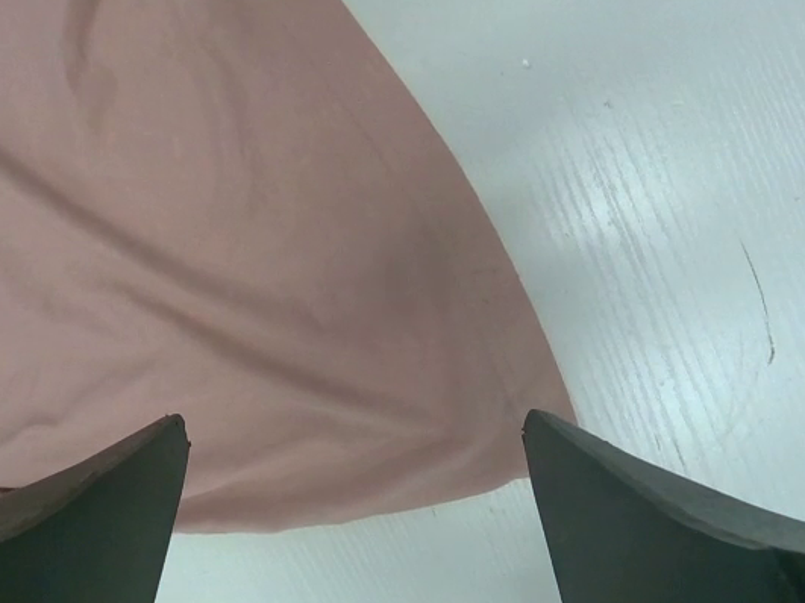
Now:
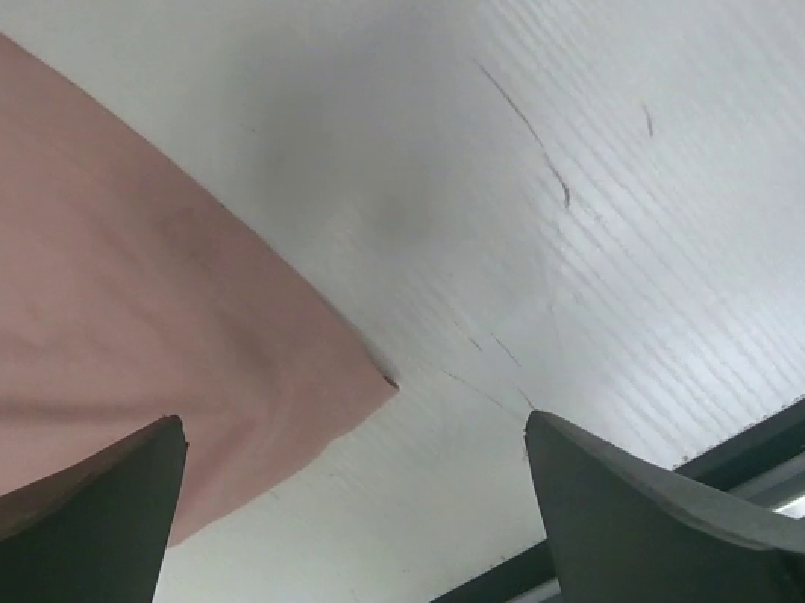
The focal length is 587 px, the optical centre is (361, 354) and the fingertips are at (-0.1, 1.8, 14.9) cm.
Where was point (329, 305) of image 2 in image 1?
[561, 374]
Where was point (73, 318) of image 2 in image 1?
[360, 315]
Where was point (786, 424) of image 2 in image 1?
out of view
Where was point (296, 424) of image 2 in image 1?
[488, 457]
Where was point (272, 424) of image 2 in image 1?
[470, 450]
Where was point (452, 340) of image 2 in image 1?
[641, 432]
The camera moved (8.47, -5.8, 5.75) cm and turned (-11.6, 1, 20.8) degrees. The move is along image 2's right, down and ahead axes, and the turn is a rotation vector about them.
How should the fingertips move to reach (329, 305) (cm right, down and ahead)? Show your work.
Same point in image 1: (561, 374)
Lens distortion: small
With the camera's turn undone = (561, 374) rotated by (11.6, -1, -20.8) degrees = (527, 184)
Parallax in x = 527 - 329 = 198 px
Pixels from centre = 527 - 361 = 166 px
Depth = (focal length * move right - pixels from centre * move ahead) / parallax = (587 * 8.47 - 166 * 5.75) / 198 = (4971.89 - 954.5) / 198 = 4017.39 / 198 = 20.3 cm
Right of the camera = (x - centre x) * depth / focal length = (329 - 361) * 20.3 / 587 = -1.1 cm
Down from the camera = (y - centre y) * depth / focal length = (305 - 354) * 20.3 / 587 = -1.7 cm
Offset = (right, down, depth) - fingertips = (-1.1, -1.7, 20.3) - (-0.1, 1.8, 14.9) = (-1.0, -3.5, 5.4) cm
If I closed now, would that point be between the fingertips? no
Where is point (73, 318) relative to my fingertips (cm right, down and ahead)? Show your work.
Same point in image 1: (360, 315)
Lens distortion: small
With the camera's turn undone = (360, 315) rotated by (11.6, -1, -20.8) degrees = (314, 200)
Parallax in x = 314 - 73 = 241 px
Pixels from centre = 314 - 361 = -47 px
Depth = (focal length * move right - pixels from centre * move ahead) / parallax = (587 * 8.47 - (-47) * 5.75) / 241 = (4971.89 - (-270.25)) / 241 = 5242.14 / 241 = 21.8 cm
Right of the camera = (x - centre x) * depth / focal length = (73 - 361) * 21.8 / 587 = -10.7 cm
Down from the camera = (y - centre y) * depth / focal length = (318 - 354) * 21.8 / 587 = -1.3 cm
Offset = (right, down, depth) - fingertips = (-10.7, -1.3, 21.8) - (-0.1, 1.8, 14.9) = (-10.6, -3.1, 6.9) cm
If I closed now, would that point be between the fingertips? no
